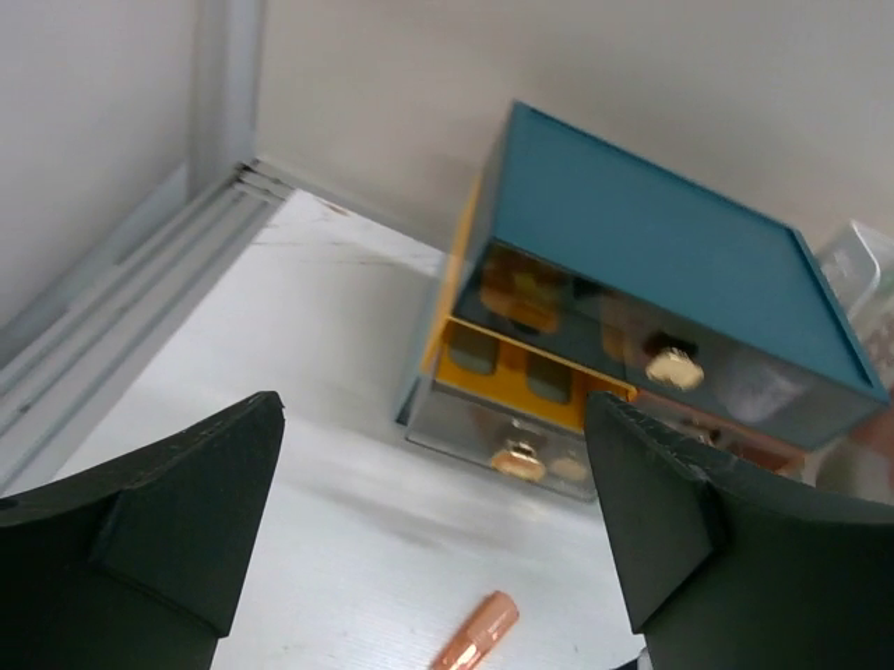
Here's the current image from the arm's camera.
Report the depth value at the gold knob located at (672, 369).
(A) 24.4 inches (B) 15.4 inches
B
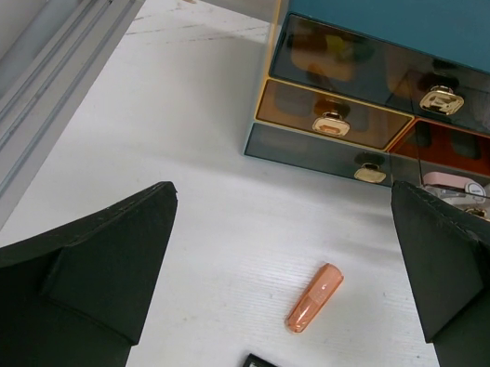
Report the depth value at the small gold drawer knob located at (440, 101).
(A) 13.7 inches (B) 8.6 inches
A
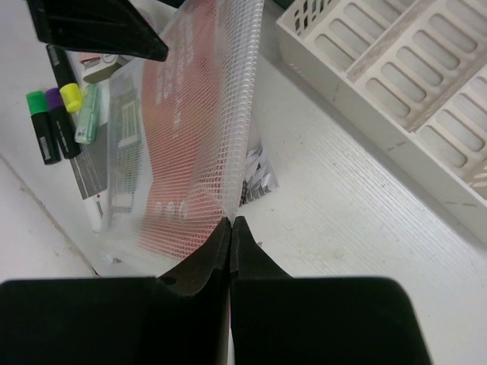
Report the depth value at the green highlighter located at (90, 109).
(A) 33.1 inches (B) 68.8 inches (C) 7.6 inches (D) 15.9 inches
D
